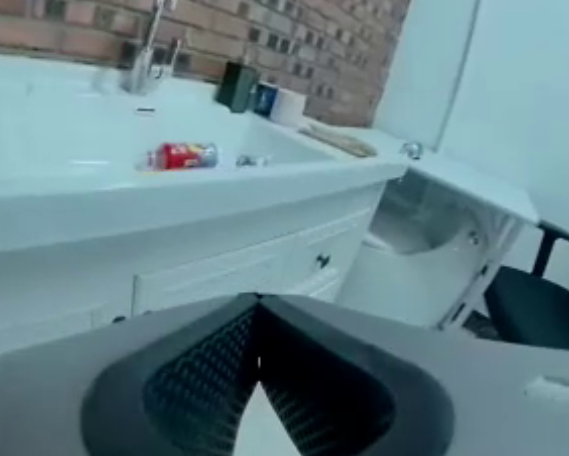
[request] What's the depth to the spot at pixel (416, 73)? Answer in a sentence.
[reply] The spot at pixel (416, 73) sits about 139.4 cm away.
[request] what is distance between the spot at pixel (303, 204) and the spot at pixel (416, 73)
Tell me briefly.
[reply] Roughly 133.7 cm in a straight line.
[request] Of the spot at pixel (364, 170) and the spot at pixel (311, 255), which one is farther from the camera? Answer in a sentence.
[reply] The spot at pixel (311, 255) lies farther out.
